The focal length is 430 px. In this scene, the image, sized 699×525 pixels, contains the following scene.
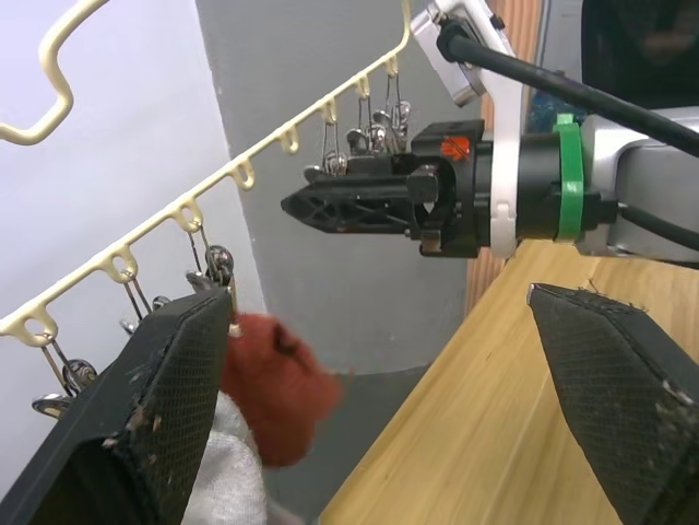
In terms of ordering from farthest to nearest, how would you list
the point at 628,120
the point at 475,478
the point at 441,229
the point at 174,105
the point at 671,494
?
the point at 174,105 → the point at 475,478 → the point at 441,229 → the point at 628,120 → the point at 671,494

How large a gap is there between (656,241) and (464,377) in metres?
0.248

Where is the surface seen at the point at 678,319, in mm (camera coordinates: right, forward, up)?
(338, 431, -62)

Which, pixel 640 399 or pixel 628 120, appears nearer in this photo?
pixel 640 399

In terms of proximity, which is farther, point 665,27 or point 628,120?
point 665,27

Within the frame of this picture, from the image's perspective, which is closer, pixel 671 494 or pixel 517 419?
pixel 671 494

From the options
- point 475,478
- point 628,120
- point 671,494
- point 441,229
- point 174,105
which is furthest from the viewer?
point 174,105

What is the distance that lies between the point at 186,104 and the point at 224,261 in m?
0.832

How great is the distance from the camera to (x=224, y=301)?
9.7 cm

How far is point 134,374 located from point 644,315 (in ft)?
0.285

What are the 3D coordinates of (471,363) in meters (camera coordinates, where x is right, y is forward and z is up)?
(0.116, 0.404, -0.099)

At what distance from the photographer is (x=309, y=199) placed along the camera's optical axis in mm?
214

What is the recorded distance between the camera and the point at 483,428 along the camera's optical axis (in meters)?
0.344

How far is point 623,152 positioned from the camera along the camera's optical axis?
16.8cm

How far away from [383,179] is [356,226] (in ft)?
0.095

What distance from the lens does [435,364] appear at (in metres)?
0.408

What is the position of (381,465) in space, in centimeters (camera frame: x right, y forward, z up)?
(2.5, 32.7, -15.9)

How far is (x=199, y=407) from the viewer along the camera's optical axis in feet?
0.257

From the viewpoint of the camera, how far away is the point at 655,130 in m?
0.129

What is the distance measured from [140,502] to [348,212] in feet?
0.531

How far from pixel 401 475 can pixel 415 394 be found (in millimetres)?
77

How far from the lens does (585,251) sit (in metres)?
0.192

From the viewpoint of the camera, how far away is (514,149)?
7.12 inches
